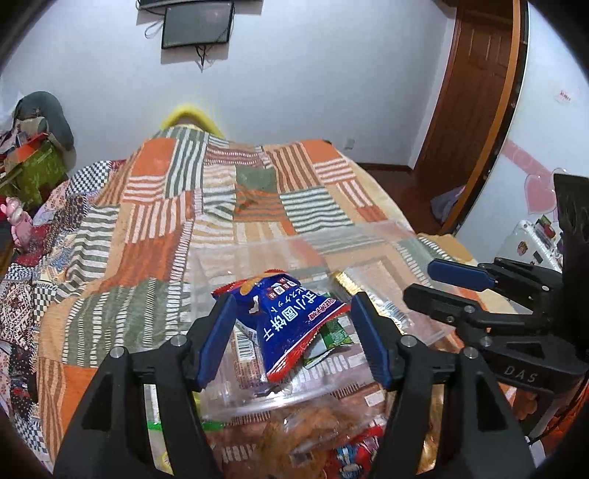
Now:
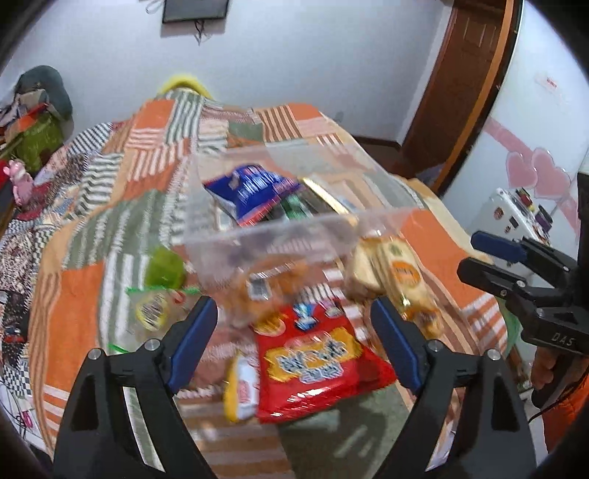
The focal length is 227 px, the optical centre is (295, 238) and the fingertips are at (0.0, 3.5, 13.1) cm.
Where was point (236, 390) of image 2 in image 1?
out of view
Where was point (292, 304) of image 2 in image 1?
[334, 450]
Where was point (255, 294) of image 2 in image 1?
[298, 464]
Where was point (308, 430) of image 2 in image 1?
out of view
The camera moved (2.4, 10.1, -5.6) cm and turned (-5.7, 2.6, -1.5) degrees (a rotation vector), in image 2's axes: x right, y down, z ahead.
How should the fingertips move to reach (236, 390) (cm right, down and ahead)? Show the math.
Same point in image 1: out of view, so can't triangulate
Depth ≈ 12.9 cm
Right of the camera ≈ -4.1 cm
Down from the camera ≈ 10.6 cm
From the fingertips = (right, down, depth) − fingertips = (-4.1, 10.6, 12.9) − (0.0, 3.5, 13.1) = (-4.1, 7.1, -0.2) cm
Would the fingertips close on that exact spot? no
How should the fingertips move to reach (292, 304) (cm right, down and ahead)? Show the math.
Same point in image 1: (334, 450)
Lens distortion: too large to triangulate
Depth ≈ 19.2 cm
Right of the camera ≈ -0.3 cm
Down from the camera ≈ 5.8 cm
From the fingertips = (right, down, depth) − fingertips = (-0.3, 5.8, 19.2) − (0.0, 3.5, 13.1) = (-0.3, 2.3, 6.1) cm
Would the fingertips close on that exact spot? no
